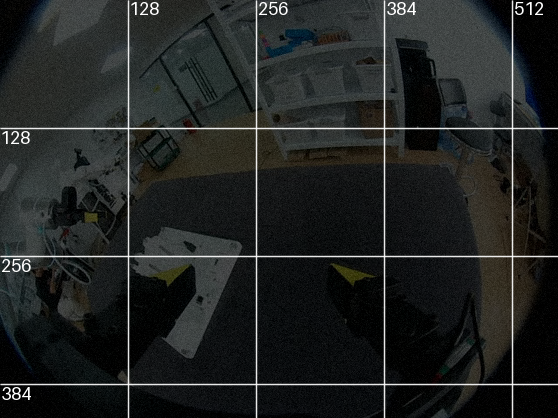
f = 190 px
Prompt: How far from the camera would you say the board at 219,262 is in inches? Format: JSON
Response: {"value_in": 12.4}

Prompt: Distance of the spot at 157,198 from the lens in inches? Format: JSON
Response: {"value_in": 26.2}

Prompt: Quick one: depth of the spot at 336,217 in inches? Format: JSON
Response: {"value_in": 12.7}

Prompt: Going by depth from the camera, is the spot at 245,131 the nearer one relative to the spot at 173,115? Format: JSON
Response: {"value": true}

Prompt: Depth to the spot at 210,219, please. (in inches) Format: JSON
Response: {"value_in": 17.7}

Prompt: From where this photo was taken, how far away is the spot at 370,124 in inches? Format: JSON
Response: {"value_in": 45.9}

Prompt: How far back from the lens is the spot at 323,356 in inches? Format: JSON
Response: {"value_in": 7.0}

